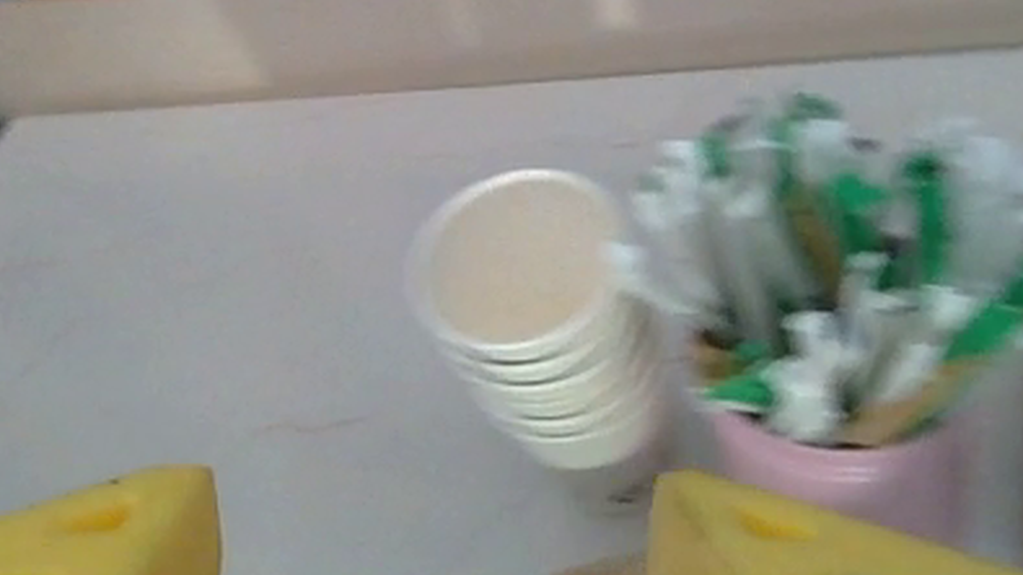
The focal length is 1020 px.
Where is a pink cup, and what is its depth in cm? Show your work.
Location: (905, 488)
Edge pixels: (725, 467), (965, 482)
Apparent size = sqrt((965 - 725)^2 + (482 - 467)^2) = 240 px
True size ≈ 8.9 cm
Depth = focal length * true size / apparent size = 1020 * 8.9 / 240 = 37.8 cm
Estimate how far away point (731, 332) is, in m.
0.401
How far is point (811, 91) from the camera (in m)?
0.667
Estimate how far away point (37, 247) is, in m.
0.828
